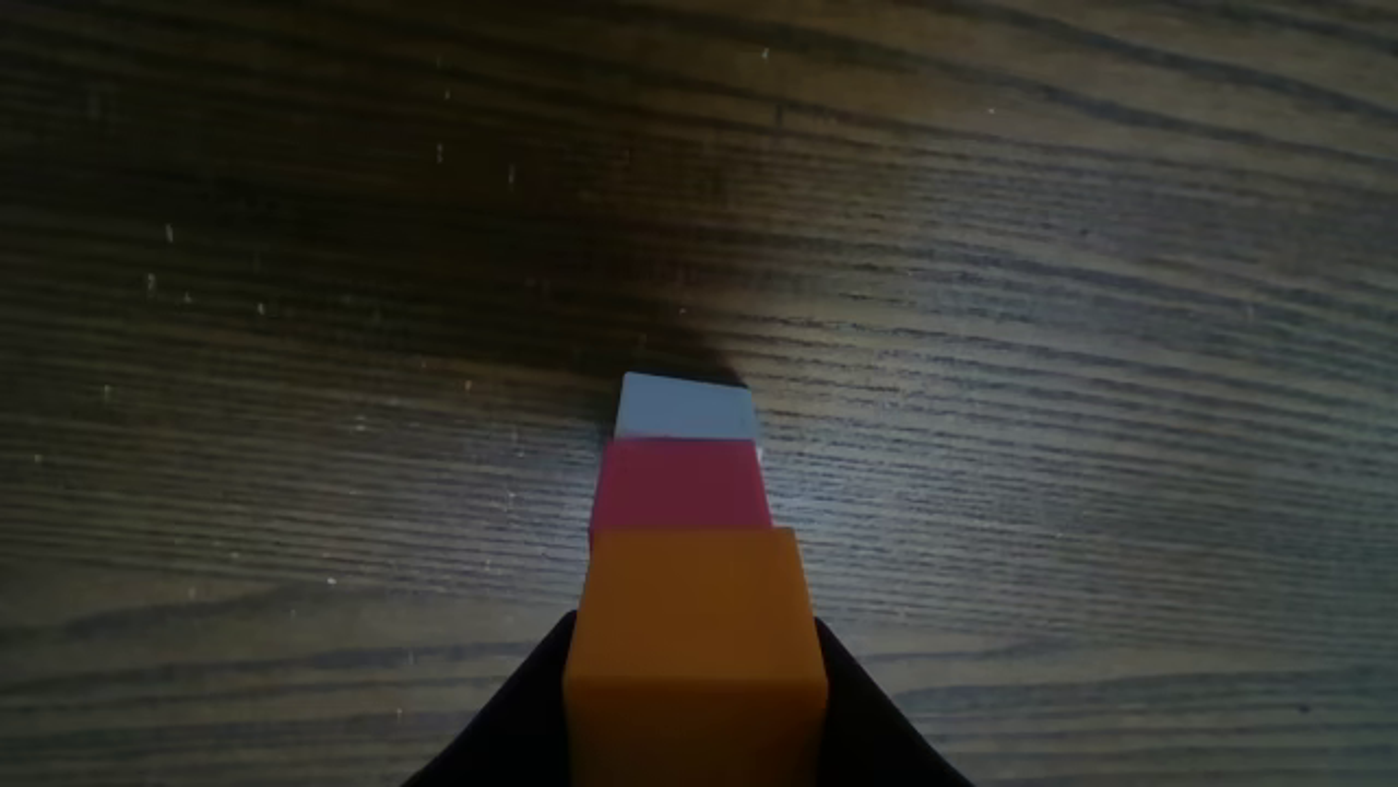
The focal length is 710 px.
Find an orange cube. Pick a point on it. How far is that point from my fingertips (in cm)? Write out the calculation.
Where the fingertips would meet: at (685, 657), depth ≈ 9.6 cm
Orange cube: at (695, 667), depth ≈ 7.3 cm
Ahead = object depth - fingertip depth = 7.3 - 9.6 = -2.3 cm
Right of the fingertips ≈ 0.1 cm
Down from the fingertips ≈ -0.7 cm
Distance = √(ahead² + right² + down²) = √((-2.3)² + 0.1² + (-0.7)²) = 2.4 cm
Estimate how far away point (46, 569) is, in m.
0.158
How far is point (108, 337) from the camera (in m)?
0.138
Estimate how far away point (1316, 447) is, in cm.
15.2
